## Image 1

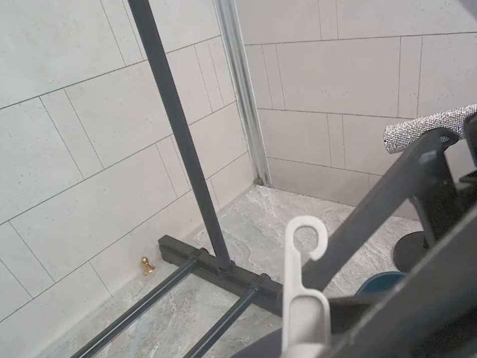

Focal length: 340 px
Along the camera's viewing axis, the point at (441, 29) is 52 cm out.
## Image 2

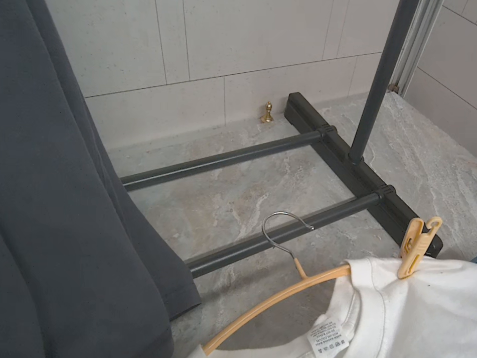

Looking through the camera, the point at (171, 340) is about 33 cm away.
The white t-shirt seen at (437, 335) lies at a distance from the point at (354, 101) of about 55 cm.
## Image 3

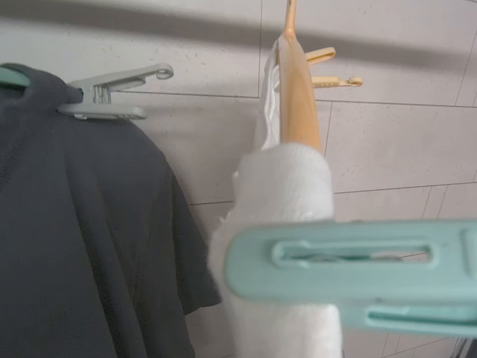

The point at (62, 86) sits 23 cm from the camera.
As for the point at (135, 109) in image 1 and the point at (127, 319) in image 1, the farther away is the point at (135, 109) in image 1.
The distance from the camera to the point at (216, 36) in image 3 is 37 cm.
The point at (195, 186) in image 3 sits 42 cm from the camera.
